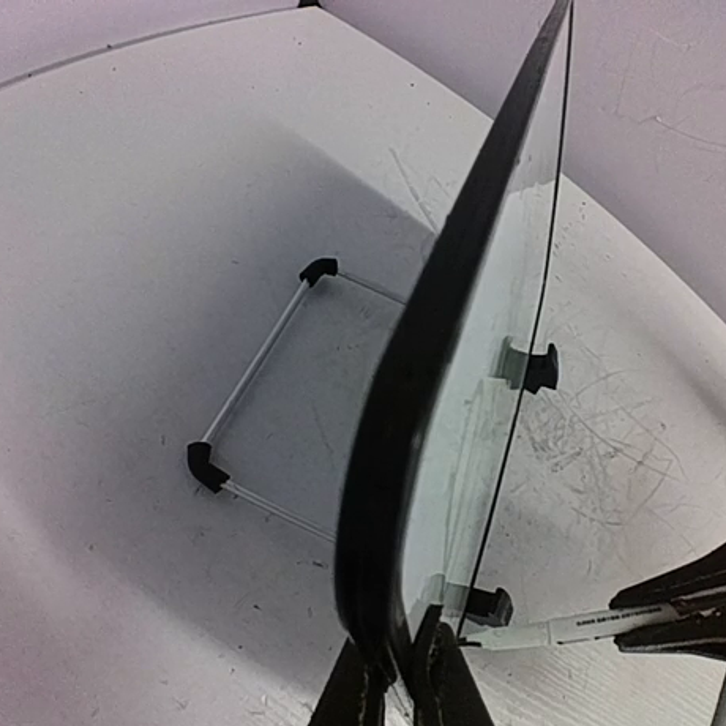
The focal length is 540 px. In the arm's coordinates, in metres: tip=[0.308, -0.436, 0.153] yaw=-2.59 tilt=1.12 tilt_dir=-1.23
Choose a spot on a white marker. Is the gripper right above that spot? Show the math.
White marker: at (598, 624)
Going straight down, the gripper lands at: (271, 673)
Error right in the picture ≈ 0.096 m
Error up in the picture ≈ 0.014 m
Picture right, in the arm's axes = (cos(yaw), sin(yaw)) = (cos(-2.59), sin(-2.59)) = (-0.852, -0.524)
Picture up, in the arm's axes = (-sin(yaw), cos(yaw)) = (0.524, -0.852)
Move = error right × picture right + error up × picture up = 0.096 × (-0.852, -0.524) + 0.014 × (0.524, -0.852) = (-0.074, -0.062) m
Goal = tip + move = (0.308, -0.436) + (-0.074, -0.062) = (0.234, -0.498) m
Distance to move = √((-0.074)² + (-0.062)²) = 0.097 m
Lined up (within 0.02 m)? 0.097 ≥ 0.02, so no
